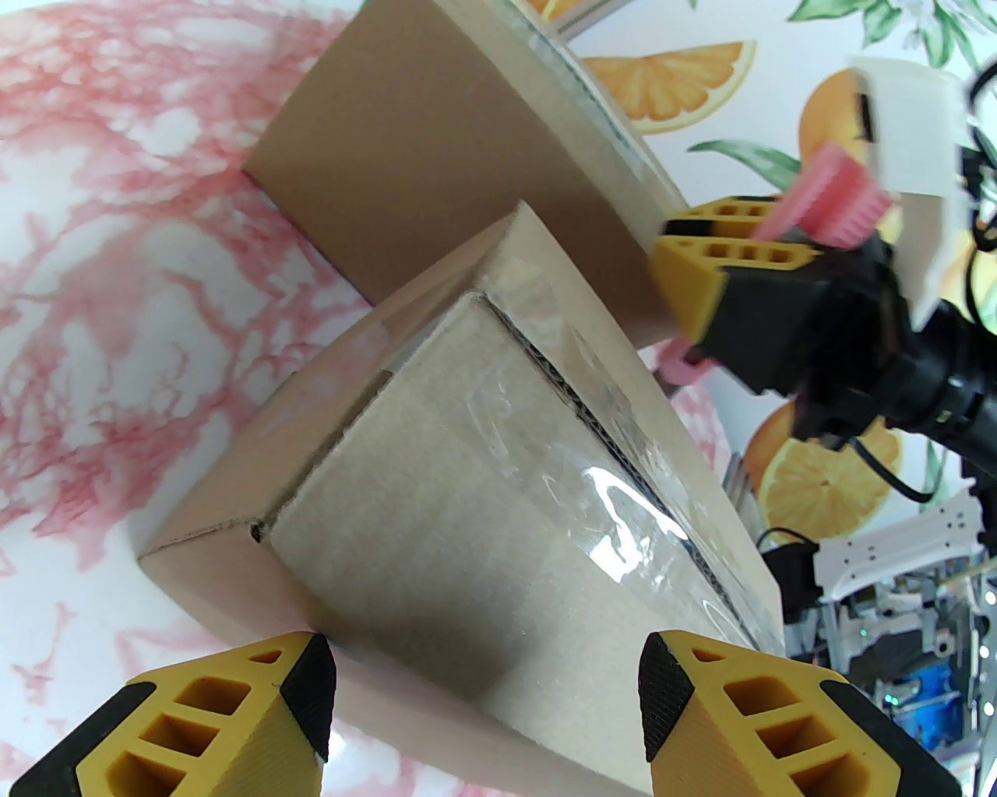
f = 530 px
Operator: how far do the fingers have to go forward to get to the box located at (476, 493)
Robot: 2.0 centimeters more.
Operator: What two moves in the plane at right angles to the fingers would put the TCP in line with the box located at (476, 493)?
Robot: Adjust 0.4 centimeters right and 2.1 centimeters up.
